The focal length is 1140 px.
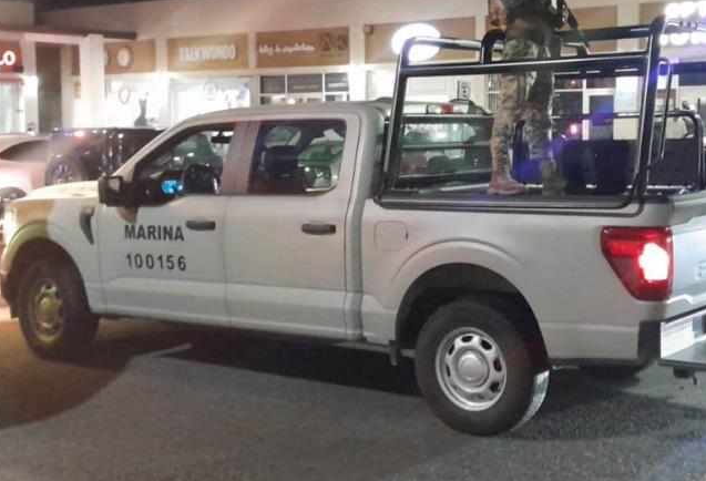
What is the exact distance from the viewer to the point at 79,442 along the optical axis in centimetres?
635

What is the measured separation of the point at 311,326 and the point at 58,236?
235 cm

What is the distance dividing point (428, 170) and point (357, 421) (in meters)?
1.86

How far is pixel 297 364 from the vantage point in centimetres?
823

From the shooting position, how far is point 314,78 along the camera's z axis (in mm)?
31735

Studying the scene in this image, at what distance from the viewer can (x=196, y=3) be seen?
111 feet

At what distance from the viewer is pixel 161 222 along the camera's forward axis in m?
7.67

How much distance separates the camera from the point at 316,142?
25.5 feet

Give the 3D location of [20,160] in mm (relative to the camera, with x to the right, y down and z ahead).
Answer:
(-4664, -1132, 16288)

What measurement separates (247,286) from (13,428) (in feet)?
5.27

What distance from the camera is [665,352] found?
566 centimetres

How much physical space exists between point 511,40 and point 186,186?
7.55 feet

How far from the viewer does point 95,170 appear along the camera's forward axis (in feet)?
51.5

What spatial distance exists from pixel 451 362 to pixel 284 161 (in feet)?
5.90

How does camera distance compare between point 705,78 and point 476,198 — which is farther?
point 705,78

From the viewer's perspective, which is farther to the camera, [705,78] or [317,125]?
[705,78]

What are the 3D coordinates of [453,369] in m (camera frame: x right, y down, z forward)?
(0.56, 0.72, 6.34)

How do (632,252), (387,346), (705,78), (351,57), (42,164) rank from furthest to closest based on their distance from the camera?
(351,57) > (705,78) > (42,164) > (387,346) > (632,252)

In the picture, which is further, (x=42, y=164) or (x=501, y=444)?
(x=42, y=164)

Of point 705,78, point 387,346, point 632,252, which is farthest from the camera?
point 705,78

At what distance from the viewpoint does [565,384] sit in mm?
7359

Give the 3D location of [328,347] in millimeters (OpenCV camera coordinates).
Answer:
(-184, 817, 8790)

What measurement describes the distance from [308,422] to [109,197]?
87.9 inches
